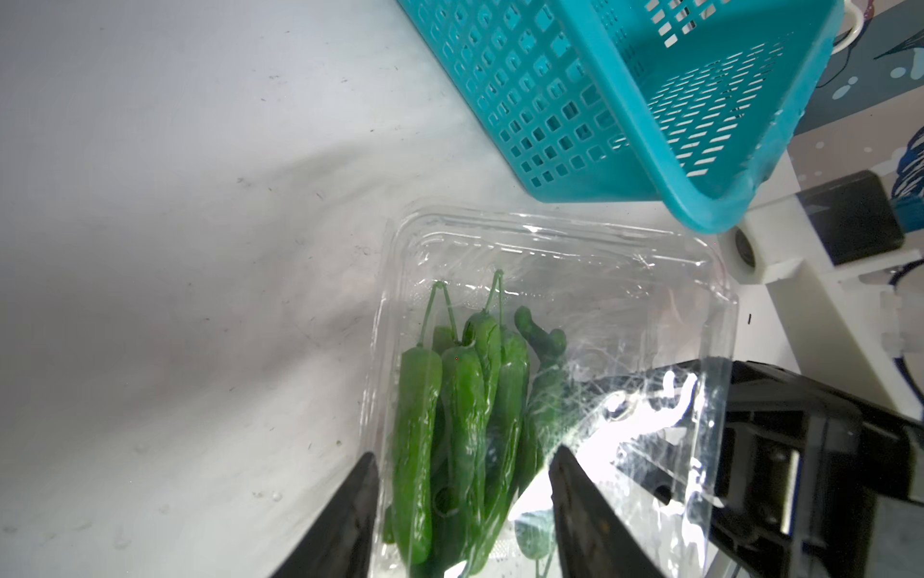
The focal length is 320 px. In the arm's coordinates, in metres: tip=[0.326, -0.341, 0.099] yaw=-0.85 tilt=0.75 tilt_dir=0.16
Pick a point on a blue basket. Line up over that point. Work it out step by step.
Blue basket: at (579, 127)
Spot straight below the gripper: (390, 410)
Error right in the picture: about 0.063 m
Error up in the picture: about 0.123 m
Picture right, in the arm's axes = (cos(yaw), sin(yaw)) = (cos(-0.85), sin(-0.85)) = (0.660, -0.751)
Picture up, in the arm's axes = (-sin(yaw), cos(yaw)) = (0.751, 0.660)
Move = error right * picture right + error up * picture up = 0.063 * (0.660, -0.751) + 0.123 * (0.751, 0.660) = (0.134, 0.034) m
New position = tip + move = (0.326, -0.341) + (0.134, 0.034) = (0.460, -0.307) m
Distance to move = sqrt(0.134^2 + 0.034^2) = 0.138 m
Lined up to begin with (within 0.02 m)? 0.138 >= 0.02, so no
